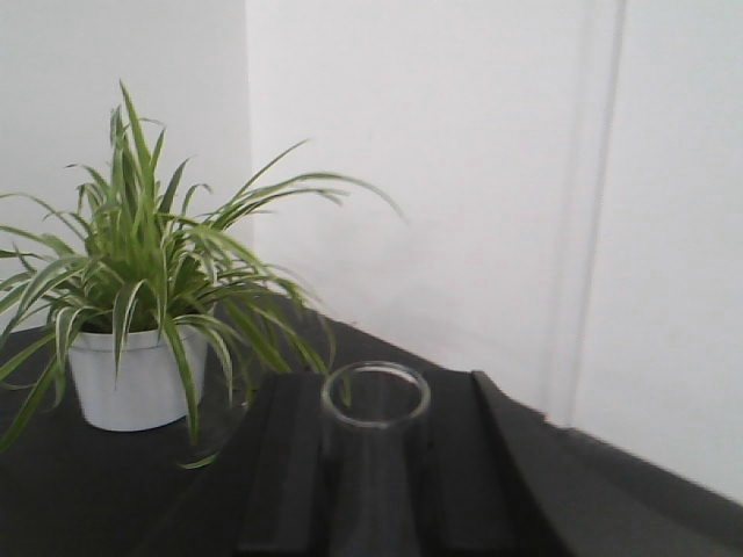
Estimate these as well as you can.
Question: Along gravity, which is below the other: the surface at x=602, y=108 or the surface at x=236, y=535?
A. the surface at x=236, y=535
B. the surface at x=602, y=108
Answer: A.

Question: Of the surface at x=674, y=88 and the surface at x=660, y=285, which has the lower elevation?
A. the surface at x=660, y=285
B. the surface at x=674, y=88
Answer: A.

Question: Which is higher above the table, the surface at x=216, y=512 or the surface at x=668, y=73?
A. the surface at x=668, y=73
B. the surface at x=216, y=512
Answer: A.

